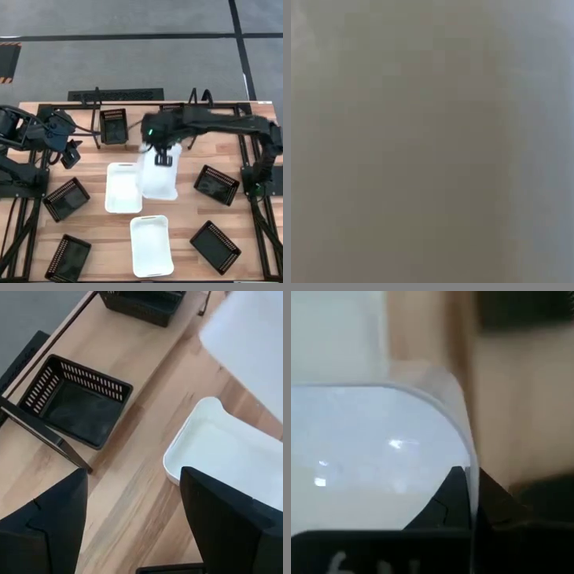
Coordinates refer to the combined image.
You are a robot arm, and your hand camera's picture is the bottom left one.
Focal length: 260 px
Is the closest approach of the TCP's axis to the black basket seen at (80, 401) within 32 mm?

no

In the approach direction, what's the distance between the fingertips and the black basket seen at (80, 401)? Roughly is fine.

355 mm more.

